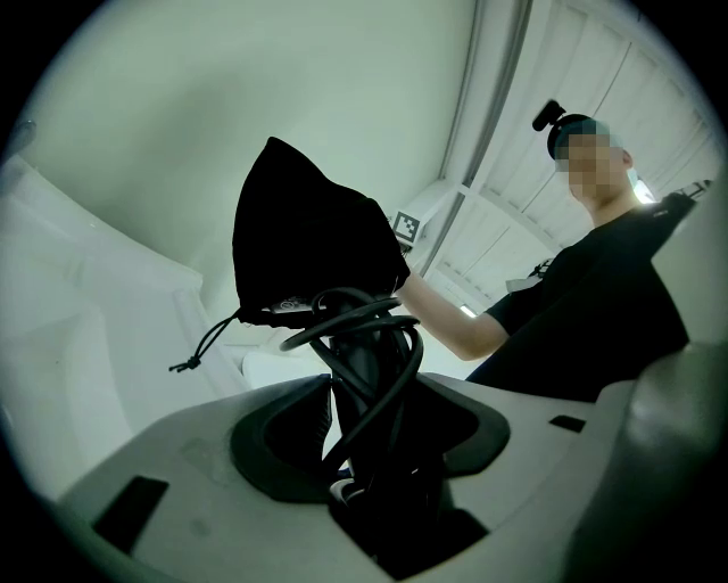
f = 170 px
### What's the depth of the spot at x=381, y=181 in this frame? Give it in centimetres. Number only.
85.9

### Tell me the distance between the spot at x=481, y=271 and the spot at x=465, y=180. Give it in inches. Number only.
59.4

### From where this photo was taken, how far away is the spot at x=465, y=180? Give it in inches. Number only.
55.6

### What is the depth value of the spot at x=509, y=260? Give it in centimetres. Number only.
187.8

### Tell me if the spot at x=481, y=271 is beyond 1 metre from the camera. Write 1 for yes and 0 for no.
1

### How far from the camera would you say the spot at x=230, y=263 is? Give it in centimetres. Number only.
50.8

